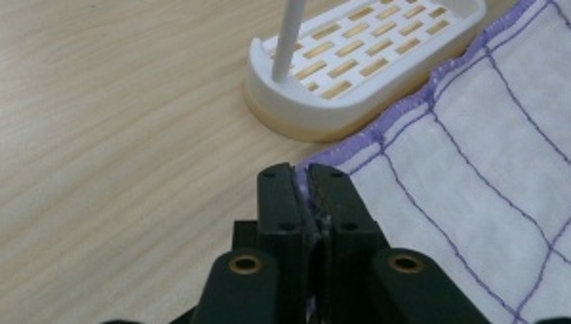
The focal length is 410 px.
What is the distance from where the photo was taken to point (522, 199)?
0.198m

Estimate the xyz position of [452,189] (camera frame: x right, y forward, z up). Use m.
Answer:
(0.076, 0.193, -0.013)

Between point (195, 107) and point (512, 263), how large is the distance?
6.26 inches

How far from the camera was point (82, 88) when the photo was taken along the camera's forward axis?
199mm

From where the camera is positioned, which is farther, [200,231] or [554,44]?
[554,44]

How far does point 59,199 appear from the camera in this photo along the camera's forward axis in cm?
16.2

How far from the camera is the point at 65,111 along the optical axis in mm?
189

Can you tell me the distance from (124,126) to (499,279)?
0.576ft

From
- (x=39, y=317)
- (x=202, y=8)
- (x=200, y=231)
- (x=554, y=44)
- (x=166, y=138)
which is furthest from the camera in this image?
(x=202, y=8)

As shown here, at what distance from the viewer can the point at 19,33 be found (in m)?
0.215

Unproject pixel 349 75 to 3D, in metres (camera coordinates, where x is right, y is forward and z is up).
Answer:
(0.033, 0.216, 0.045)

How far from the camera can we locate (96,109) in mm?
192

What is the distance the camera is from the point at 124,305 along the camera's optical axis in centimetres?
14.2

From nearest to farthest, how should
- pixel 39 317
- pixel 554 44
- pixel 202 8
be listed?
pixel 39 317, pixel 554 44, pixel 202 8

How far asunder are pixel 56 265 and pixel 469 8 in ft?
0.858

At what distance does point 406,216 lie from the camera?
0.590 ft

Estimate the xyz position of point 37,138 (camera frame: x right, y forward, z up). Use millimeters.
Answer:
(-110, 177, 11)

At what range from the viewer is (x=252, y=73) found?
0.631 ft

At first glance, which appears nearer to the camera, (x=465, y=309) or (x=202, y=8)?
(x=465, y=309)

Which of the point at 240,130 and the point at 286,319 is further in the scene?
the point at 240,130

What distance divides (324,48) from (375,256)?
17.4 cm

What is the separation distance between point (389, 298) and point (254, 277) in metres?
0.021

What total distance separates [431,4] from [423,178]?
13.7 centimetres
